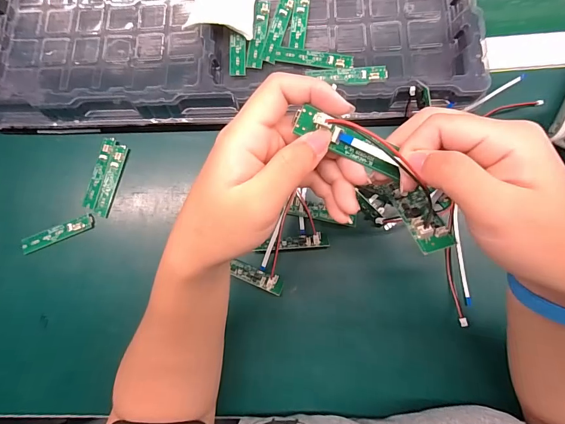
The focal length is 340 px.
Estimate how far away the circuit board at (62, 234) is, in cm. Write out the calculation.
Opposite edges: (21, 248), (95, 218)
Physical span ≈ 9.1 cm
Span in pixels = √((95 - 21)² + (248 - 218)²) = 80 px
Distance = focal length · physical span / span in pixels = 340 · 9.1 / 80 = 38.7 cm
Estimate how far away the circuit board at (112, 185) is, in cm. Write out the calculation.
Opposite edges: (122, 145), (99, 217)
Physical span ≈ 8.8 cm
Span in pixels = √((122 - 99)² + (217 - 145)²) = 76 px
Distance = focal length · physical span / span in pixels = 340 · 8.8 / 76 = 39.4 cm
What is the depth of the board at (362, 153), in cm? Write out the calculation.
Opposite edges: (293, 123), (429, 191)
Physical span ≈ 8.3 cm
Span in pixels = √((429 - 293)² + (191 - 123)²) = 152 px
Distance = focal length · physical span / span in pixels = 340 · 8.3 / 152 = 18.6 cm
